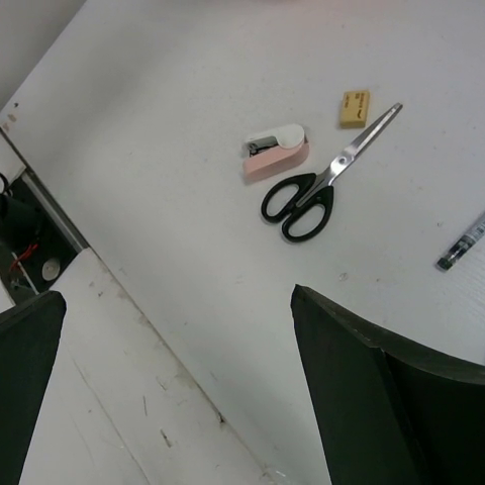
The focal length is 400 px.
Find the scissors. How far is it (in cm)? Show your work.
Pixel: (313, 186)
Edges: (283, 222), (402, 104)
Size in the image = √((402 − 283)² + (222 − 104)²) = 168 px
Real size ≈ 14.8 cm
Distance = focal length × real size / size in the image = 400 × 14.8 / 168 = 35.2 cm
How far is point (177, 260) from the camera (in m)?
0.420
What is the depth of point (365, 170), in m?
0.353
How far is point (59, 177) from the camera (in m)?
0.559
